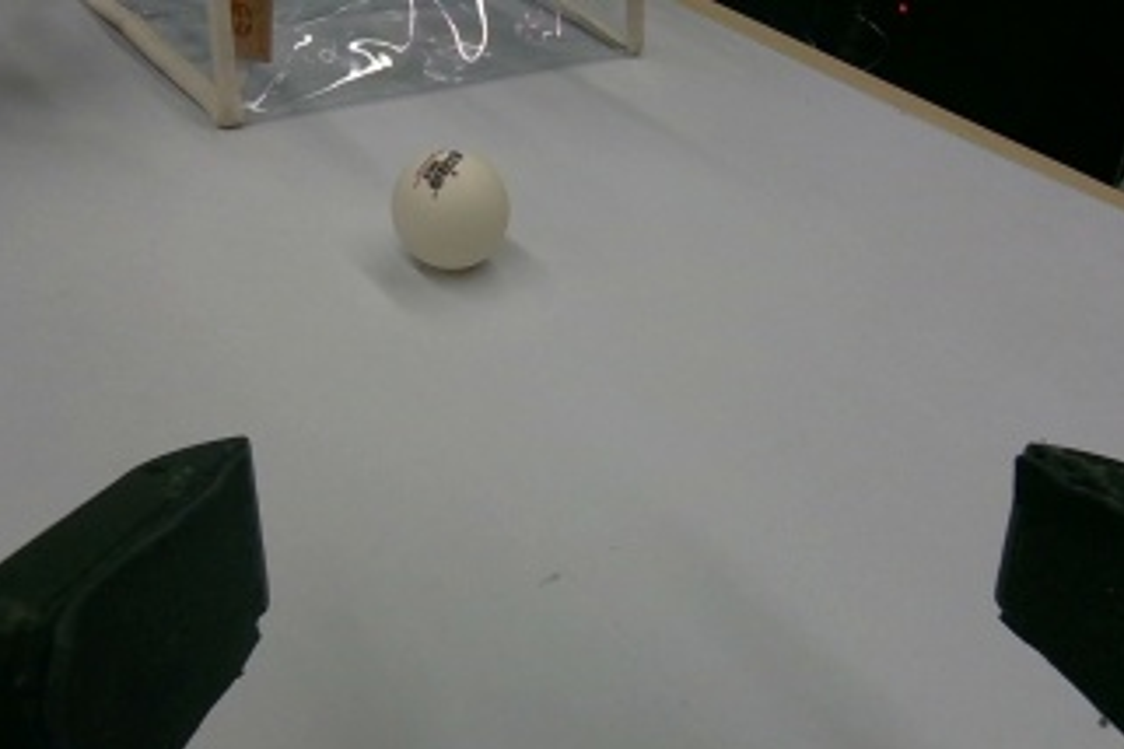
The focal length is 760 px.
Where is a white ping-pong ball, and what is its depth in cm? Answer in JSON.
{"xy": [449, 201], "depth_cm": 24.1}
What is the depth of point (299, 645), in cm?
16.5
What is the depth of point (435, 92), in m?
0.374
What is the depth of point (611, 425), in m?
0.227
